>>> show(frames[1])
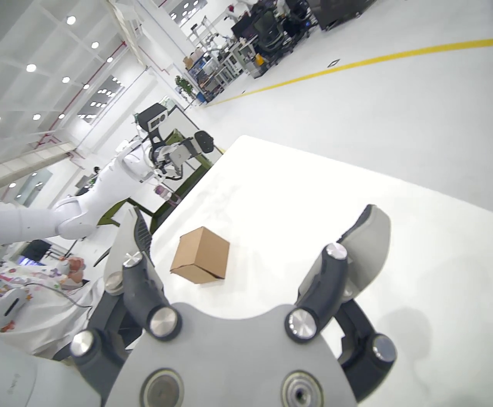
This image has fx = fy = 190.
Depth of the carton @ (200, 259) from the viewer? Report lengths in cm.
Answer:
34 cm or so.
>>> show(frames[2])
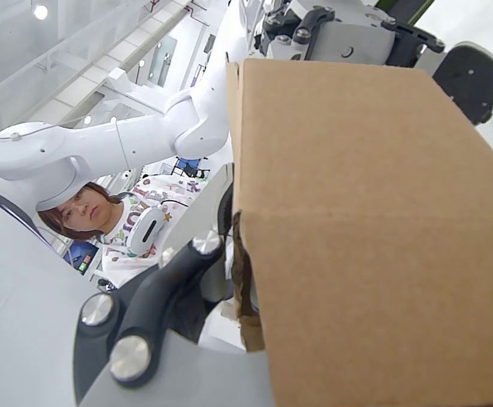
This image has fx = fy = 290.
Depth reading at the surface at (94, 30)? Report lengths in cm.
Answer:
509 cm or so.
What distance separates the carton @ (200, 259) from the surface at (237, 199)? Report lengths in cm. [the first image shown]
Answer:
Roughly 20 cm.
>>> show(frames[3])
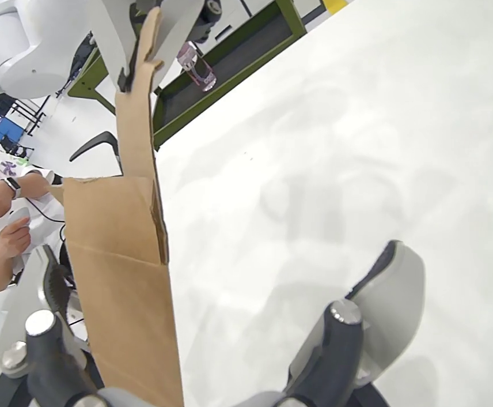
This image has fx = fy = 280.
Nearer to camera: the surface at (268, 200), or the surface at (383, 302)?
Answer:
The surface at (383, 302), I think.
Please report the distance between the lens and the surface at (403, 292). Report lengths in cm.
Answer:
Close to 8 cm.
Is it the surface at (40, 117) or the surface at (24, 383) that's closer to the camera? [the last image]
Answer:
Pretty sure it's the surface at (24, 383).
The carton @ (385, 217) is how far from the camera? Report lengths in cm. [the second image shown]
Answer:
Approximately 7 cm.
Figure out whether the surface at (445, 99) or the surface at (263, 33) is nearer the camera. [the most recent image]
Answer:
The nearer one is the surface at (445, 99).
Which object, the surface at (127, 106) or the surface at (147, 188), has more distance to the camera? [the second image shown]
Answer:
The surface at (127, 106) sits farther back.
